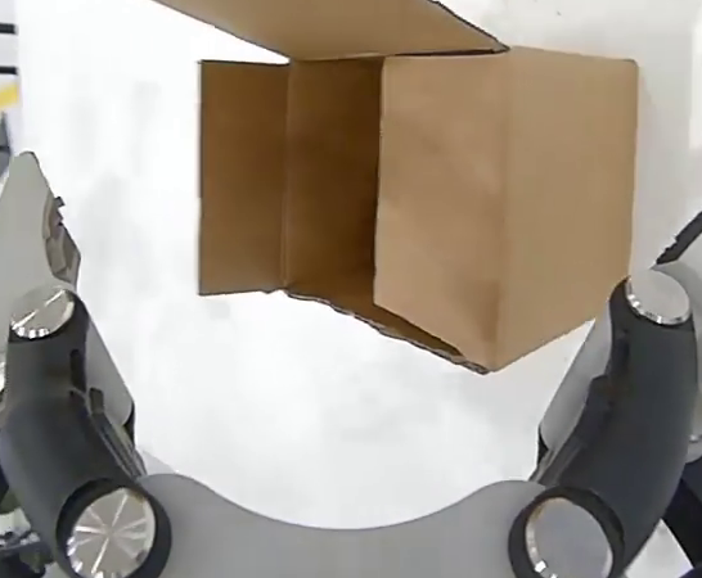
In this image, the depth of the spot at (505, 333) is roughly 160 mm.
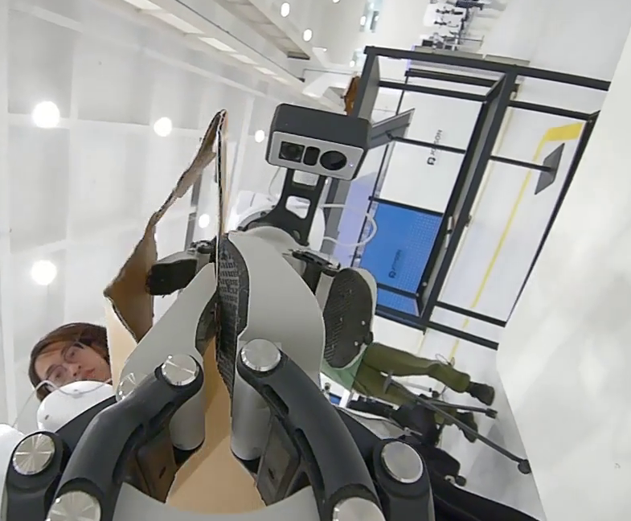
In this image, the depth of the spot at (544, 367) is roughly 443 mm.
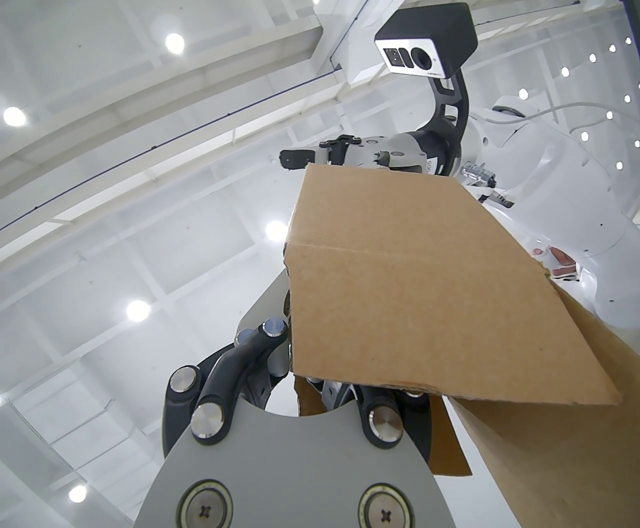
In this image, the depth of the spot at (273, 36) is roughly 2951 mm.
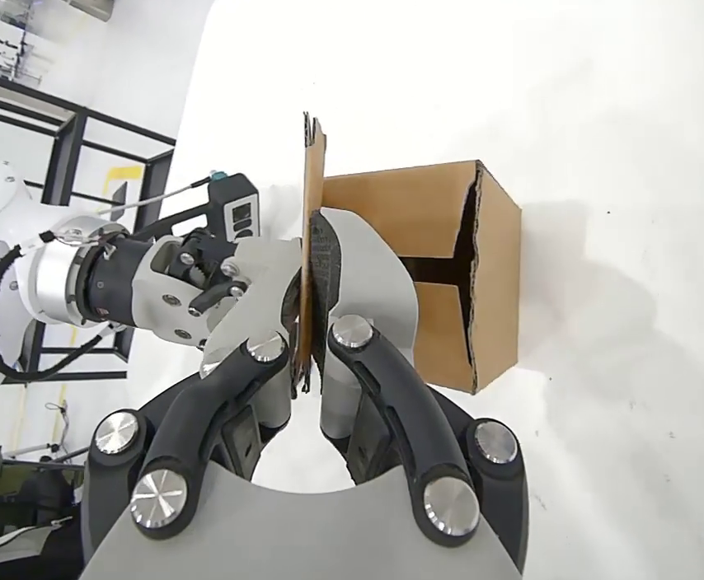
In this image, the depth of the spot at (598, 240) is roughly 187 mm.
